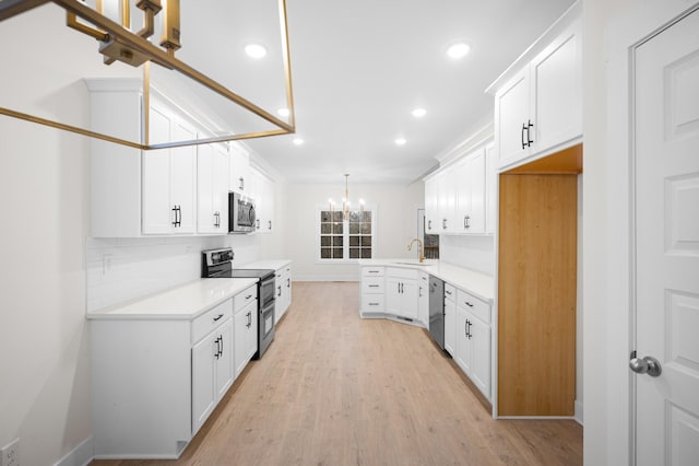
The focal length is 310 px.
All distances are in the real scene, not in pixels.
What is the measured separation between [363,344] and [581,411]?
7.19ft

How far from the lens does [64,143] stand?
1774mm

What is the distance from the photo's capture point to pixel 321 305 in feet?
19.0

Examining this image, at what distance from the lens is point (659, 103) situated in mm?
1089

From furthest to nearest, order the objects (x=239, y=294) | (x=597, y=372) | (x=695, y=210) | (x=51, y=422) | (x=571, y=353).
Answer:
1. (x=239, y=294)
2. (x=571, y=353)
3. (x=51, y=422)
4. (x=597, y=372)
5. (x=695, y=210)

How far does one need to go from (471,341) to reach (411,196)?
6162 mm

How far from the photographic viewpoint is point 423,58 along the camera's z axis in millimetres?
2463

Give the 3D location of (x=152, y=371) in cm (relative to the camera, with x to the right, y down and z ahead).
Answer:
(-120, 84, 190)

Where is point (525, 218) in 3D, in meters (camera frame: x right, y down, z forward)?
(1.31, -0.11, 2.32)

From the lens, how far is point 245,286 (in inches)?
116

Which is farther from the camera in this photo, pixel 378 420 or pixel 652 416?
pixel 378 420

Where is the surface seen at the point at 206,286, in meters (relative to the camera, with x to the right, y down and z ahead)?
(-1.33, 0.50, 2.92)

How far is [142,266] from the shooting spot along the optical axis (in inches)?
95.3

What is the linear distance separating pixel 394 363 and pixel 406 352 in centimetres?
34

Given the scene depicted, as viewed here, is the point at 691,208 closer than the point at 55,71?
Yes

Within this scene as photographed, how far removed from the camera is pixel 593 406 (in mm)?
1381

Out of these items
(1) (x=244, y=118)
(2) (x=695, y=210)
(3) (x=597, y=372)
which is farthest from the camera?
(1) (x=244, y=118)

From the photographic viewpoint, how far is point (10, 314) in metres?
1.49

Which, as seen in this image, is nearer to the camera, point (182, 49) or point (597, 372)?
point (597, 372)

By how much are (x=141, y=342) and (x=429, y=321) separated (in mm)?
3181

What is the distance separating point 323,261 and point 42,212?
695 centimetres

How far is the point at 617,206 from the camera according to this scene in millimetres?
1225

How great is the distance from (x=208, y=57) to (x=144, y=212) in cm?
133
